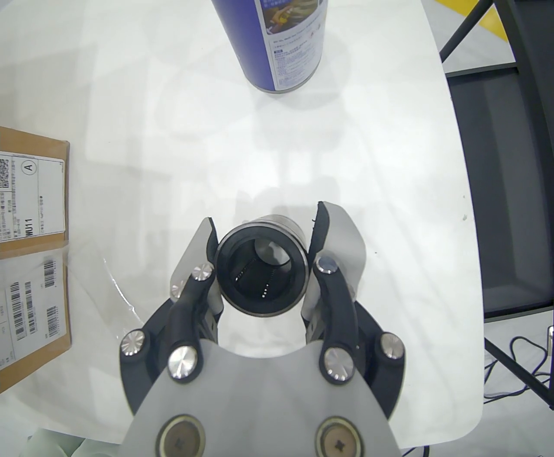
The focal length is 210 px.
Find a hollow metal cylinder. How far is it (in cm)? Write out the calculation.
Location: (260, 302)
Opposite edges: (249, 222), (276, 315)
Size in the image = √((276 − 249)² + (315 − 222)²) = 97 px
Real size ≈ 4.9 cm
Distance = focal length × real size ÷ size in the image = 210 × 4.9 ÷ 97 = 10.6 cm
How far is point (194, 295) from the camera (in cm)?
7.9
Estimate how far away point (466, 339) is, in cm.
15.4
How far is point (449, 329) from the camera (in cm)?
15.6
